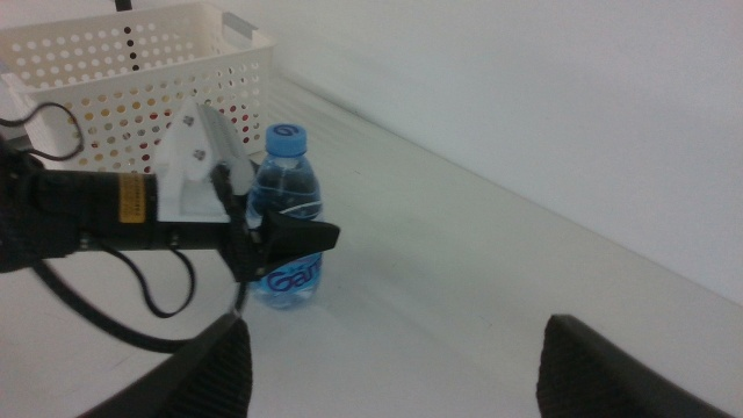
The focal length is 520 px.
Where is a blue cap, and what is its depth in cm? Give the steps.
Location: (285, 135)
Edges: (266, 140), (305, 140)
Apparent size = 305 - 266 = 39 px
Real size ≈ 2.9 cm
Depth = focal length · real size / apparent size = 520 · 2.9 / 39 = 38.7 cm
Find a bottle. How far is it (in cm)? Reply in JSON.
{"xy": [285, 191], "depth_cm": 40.5}
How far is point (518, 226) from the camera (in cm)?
61.7
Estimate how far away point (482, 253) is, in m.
0.573
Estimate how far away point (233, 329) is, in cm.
10.5
